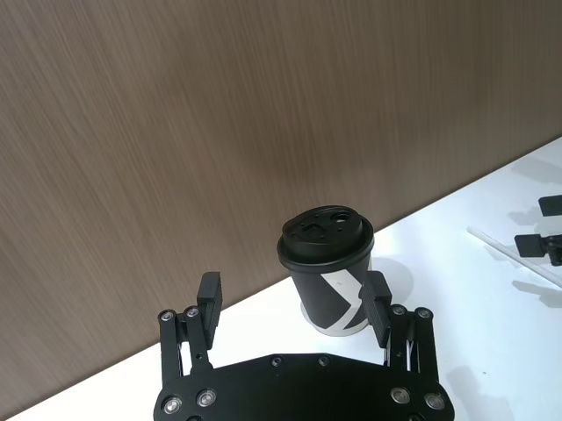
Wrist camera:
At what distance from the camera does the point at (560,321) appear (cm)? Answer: Close to 28.5 cm.
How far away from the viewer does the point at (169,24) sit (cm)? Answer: About 30.5 cm from the camera.
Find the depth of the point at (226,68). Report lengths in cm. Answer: I'd say 33.6 cm.
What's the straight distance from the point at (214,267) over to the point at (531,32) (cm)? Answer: Estimated: 55.5 cm.
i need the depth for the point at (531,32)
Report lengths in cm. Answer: That's 49.6 cm.
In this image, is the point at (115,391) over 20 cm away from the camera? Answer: yes
